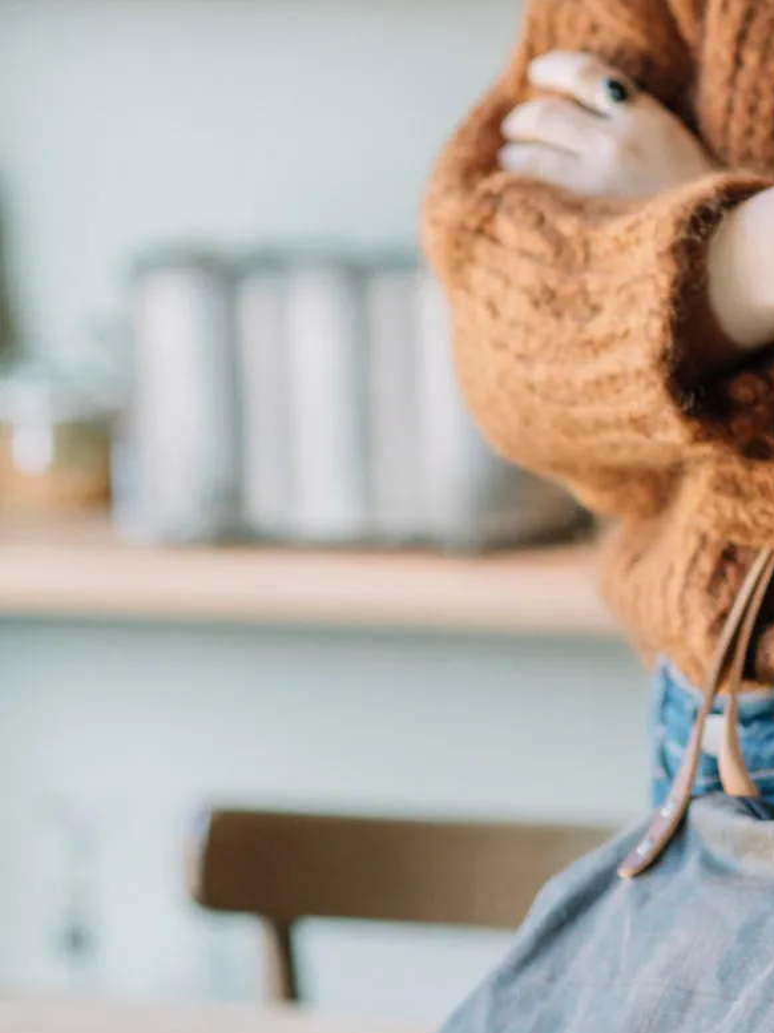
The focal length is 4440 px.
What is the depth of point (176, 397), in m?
2.947
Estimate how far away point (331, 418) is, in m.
2.902
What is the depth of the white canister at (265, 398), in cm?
293.6
